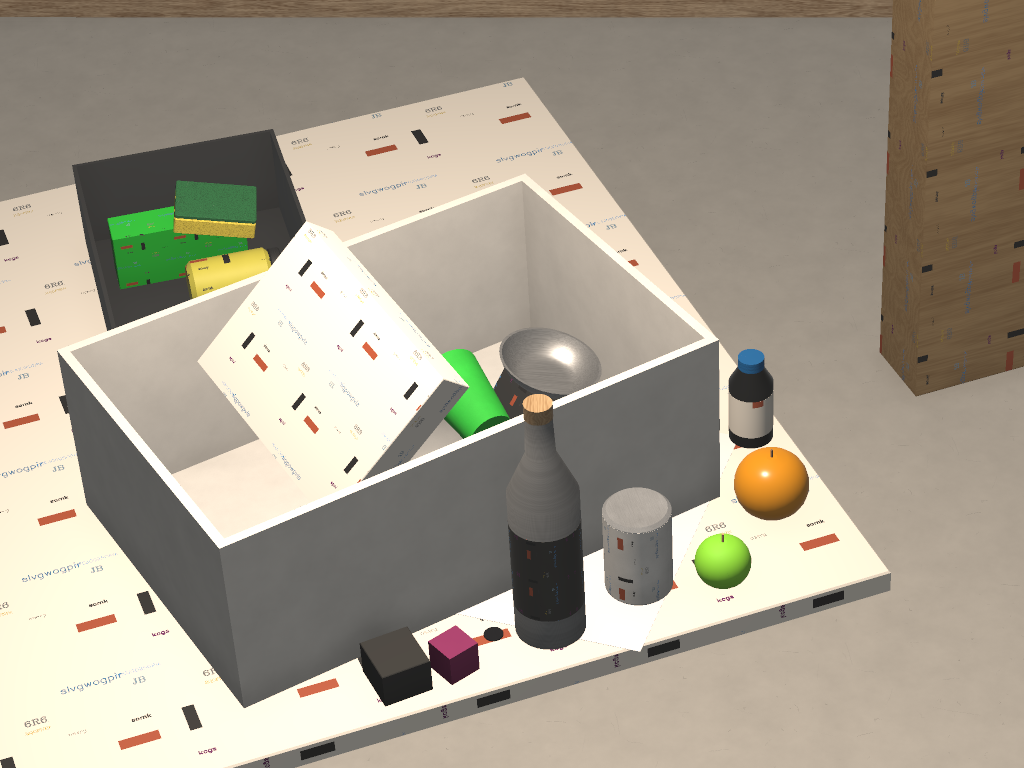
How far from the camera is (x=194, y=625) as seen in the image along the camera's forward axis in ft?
9.48

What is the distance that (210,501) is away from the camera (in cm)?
310.0

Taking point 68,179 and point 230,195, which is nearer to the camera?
point 230,195

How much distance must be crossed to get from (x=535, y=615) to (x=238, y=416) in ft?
1.63

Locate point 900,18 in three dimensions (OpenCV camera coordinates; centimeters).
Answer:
(57.6, -54.2, 404.2)

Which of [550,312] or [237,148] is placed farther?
[237,148]

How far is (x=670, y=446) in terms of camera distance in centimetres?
297.8

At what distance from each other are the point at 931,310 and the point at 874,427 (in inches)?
8.11

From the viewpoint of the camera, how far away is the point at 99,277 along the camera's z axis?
3260 mm

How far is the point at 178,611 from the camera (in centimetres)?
292.6

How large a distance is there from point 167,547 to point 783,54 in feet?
8.63

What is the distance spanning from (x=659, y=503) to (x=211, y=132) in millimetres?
2397

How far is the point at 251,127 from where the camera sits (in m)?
5.11

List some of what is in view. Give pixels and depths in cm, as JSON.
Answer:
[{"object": "box", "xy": [396, 666], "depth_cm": 281.3}, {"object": "bottle", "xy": [751, 401], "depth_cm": 308.8}]

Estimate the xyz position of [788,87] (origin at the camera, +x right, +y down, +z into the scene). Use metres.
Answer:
(0.519, -0.556, 5.119)

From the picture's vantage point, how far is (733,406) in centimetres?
310.6

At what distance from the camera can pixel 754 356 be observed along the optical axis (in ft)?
10.11

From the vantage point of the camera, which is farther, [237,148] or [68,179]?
[68,179]
